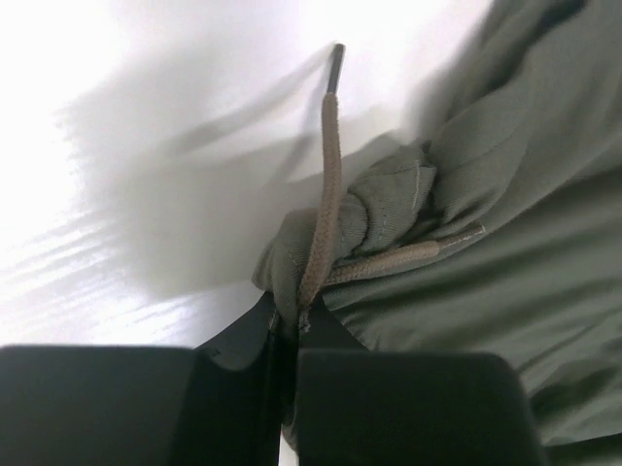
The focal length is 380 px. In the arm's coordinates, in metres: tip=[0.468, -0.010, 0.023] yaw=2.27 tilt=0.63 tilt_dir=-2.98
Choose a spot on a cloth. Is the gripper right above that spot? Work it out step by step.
Cloth: at (515, 186)
Where the gripper would land: (287, 269)
Offset right in the picture ≈ 0.094 m
Offset up in the picture ≈ 0.032 m
Picture right, in the arm's axes = (cos(yaw), sin(yaw)) = (cos(2.27), sin(2.27)) = (-0.644, 0.765)
Picture up, in the arm's axes = (-sin(yaw), cos(yaw)) = (-0.765, -0.644)
Move = offset right × picture right + offset up × picture up = 0.094 × (-0.644, 0.765) + 0.032 × (-0.765, -0.644) = (-0.085, 0.051) m
Goal = tip + move = (0.468, -0.010) + (-0.085, 0.051) = (0.383, 0.041) m
Length of the move = √((-0.085)² + 0.051²) = 0.099 m
Lined up (within 0.02 m)? 0.099 ≥ 0.02, so no
